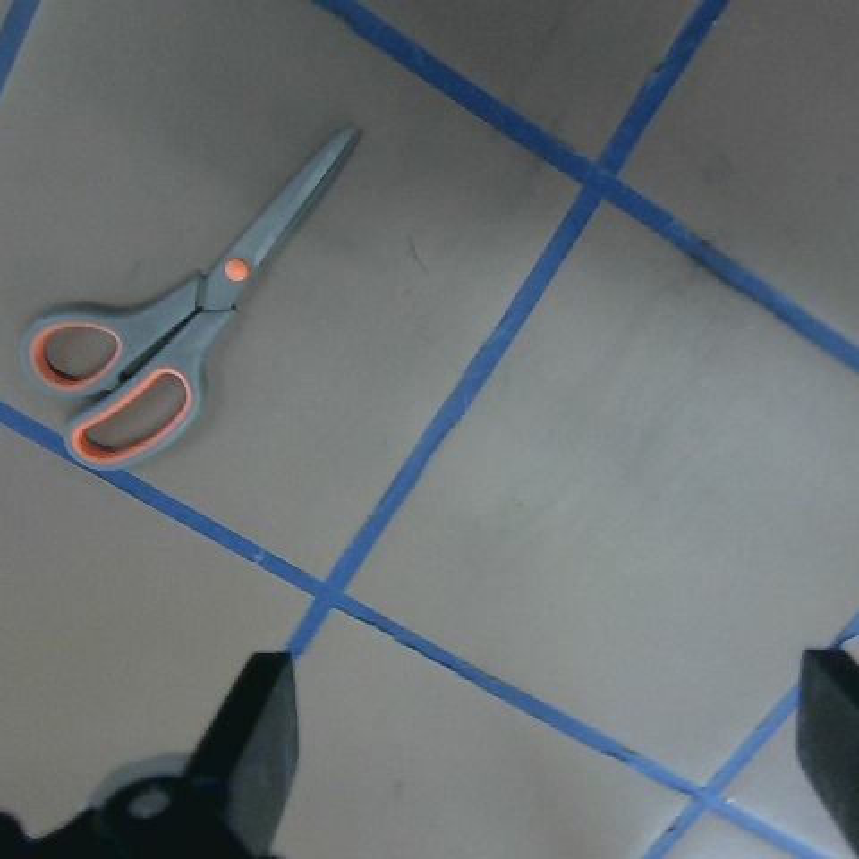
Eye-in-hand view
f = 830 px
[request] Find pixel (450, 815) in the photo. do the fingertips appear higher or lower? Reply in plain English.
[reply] The fingertips are higher in the photo.
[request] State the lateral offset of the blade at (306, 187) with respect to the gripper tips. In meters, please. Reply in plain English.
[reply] Relative to the jaws, the side-to-side position of the blade at (306, 187) is 0.085 m left.
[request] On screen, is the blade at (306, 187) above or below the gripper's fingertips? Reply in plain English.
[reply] In the photo, the blade at (306, 187) is above the gripper's fingertips.
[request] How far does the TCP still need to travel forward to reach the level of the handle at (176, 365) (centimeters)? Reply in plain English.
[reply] Projected onto the approach axis, the distance from the fingertips to the handle at (176, 365) comes to 21.9 cm.
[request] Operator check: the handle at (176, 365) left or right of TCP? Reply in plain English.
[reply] In the photo, the handle at (176, 365) is found to the left of the gripper.
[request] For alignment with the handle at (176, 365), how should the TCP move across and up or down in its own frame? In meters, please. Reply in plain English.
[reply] The sideways and vertical offset from the gripper's axis to the handle at (176, 365) is 0.148 m left and 0.064 m up.
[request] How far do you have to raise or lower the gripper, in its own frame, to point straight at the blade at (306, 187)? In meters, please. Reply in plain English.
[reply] For the arm to point straight at the blade at (306, 187), its up/down shift in the gripper's own frame is 0.141 m up.
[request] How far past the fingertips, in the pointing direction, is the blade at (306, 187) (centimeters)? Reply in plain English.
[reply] Projected onto the approach axis, the distance from the fingertips to the blade at (306, 187) comes to 20.9 cm.
